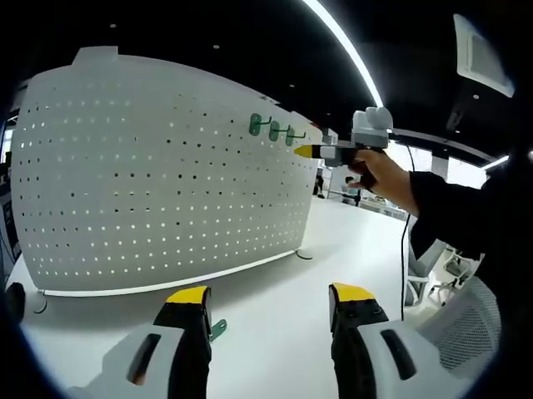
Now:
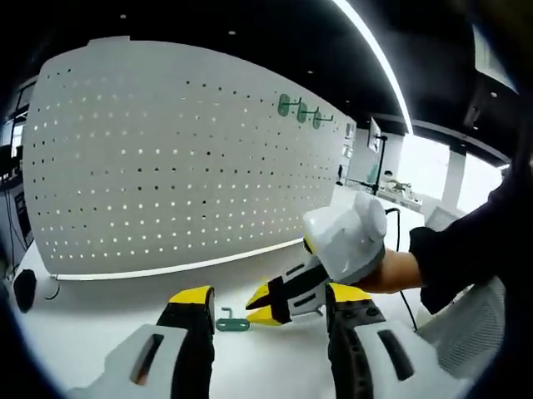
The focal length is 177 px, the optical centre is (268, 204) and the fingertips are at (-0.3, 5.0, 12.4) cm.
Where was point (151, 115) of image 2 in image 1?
[132, 139]
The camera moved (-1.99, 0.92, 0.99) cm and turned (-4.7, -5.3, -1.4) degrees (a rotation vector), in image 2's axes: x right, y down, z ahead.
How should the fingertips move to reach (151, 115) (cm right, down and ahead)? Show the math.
Match in image 1: (132, 139)
Lens distortion: too large to triangulate
Estimated depth ≈ 17.4 cm
Right of the camera ≈ -15.5 cm
Down from the camera ≈ -11.8 cm
Offset = (right, down, depth) - fingertips = (-15.5, -11.8, 17.4) - (-0.3, 5.0, 12.4) = (-15.2, -16.8, 5.0) cm
Between the fingers? no
